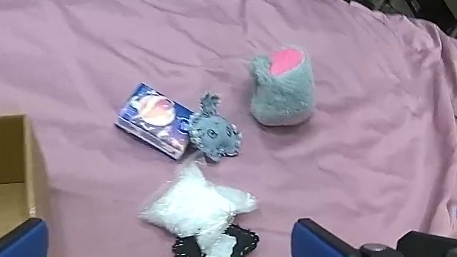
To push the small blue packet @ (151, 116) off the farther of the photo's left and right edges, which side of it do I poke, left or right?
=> left
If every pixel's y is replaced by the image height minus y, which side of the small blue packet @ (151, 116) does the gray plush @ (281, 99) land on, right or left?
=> right
